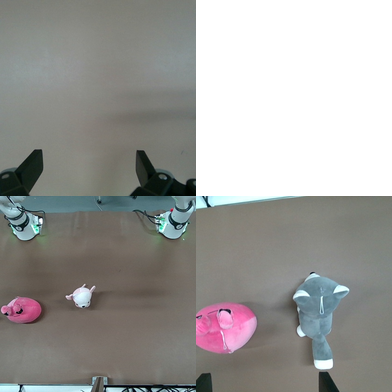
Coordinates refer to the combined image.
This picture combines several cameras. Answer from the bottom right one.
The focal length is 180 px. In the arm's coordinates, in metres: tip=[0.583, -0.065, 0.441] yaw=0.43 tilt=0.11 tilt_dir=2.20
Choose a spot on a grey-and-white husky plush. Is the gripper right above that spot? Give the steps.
Grey-and-white husky plush: at (318, 309)
Spot straight below the gripper: (276, 325)
Offset right in the image: about 0.113 m
Offset up in the image: about 0.055 m
Image right, in the arm's axes = (cos(yaw), sin(yaw)) = (cos(0.43), sin(0.43)) = (0.909, 0.417)
Image up, in the arm's axes = (-sin(yaw), cos(yaw)) = (-0.417, 0.909)
Move = offset right * image right + offset up * image up = 0.113 * (0.909, 0.417) + 0.055 * (-0.417, 0.909) = (0.080, 0.097) m
New position = tip + move = (0.583, -0.065) + (0.080, 0.097) = (0.663, 0.032) m
Length of the move = sqrt(0.080^2 + 0.097^2) = 0.126 m
Lined up (within 0.02 m)? 0.126 >= 0.02, so no
